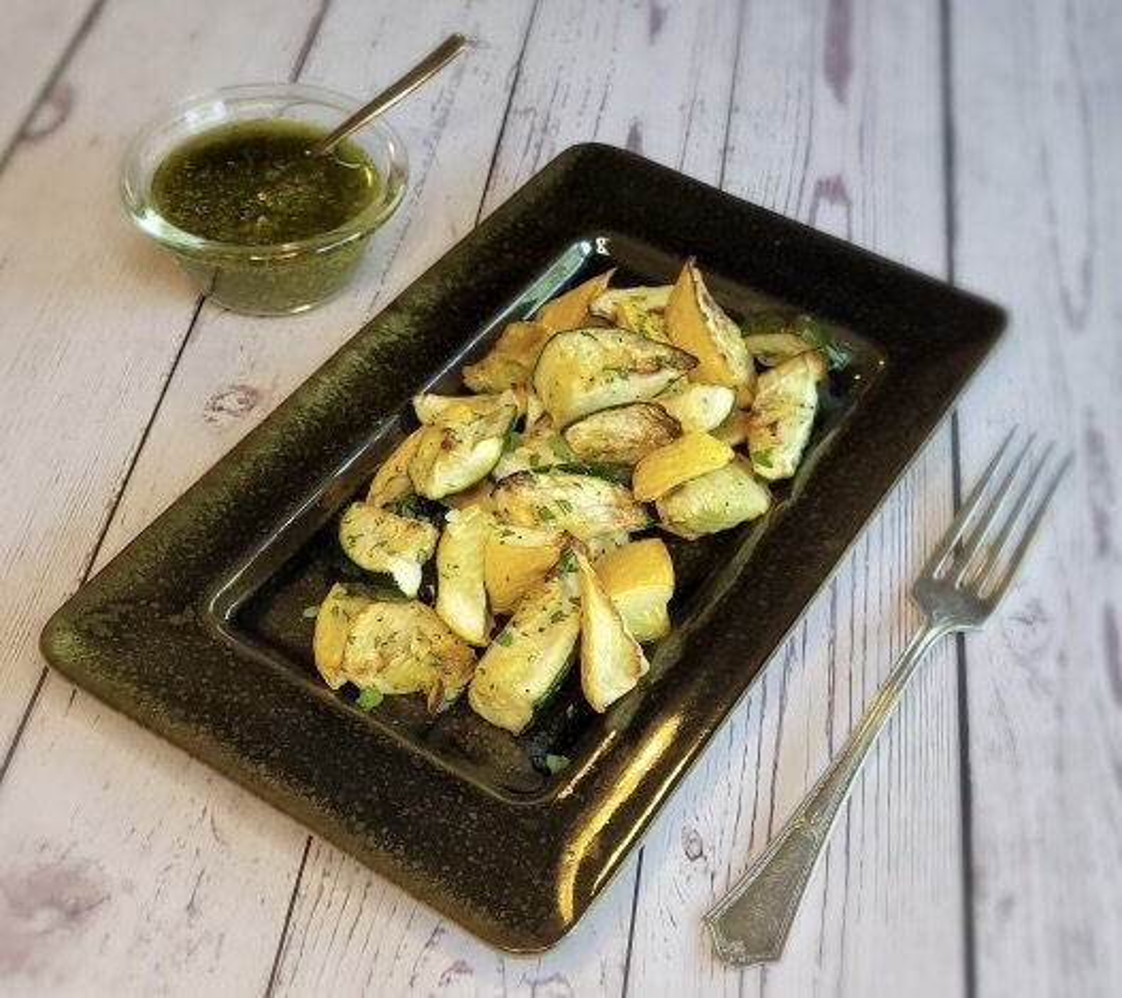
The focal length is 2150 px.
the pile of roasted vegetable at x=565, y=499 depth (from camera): 54.6 centimetres.
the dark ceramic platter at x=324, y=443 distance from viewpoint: 56.9 centimetres.
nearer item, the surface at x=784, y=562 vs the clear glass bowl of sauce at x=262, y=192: The surface at x=784, y=562.
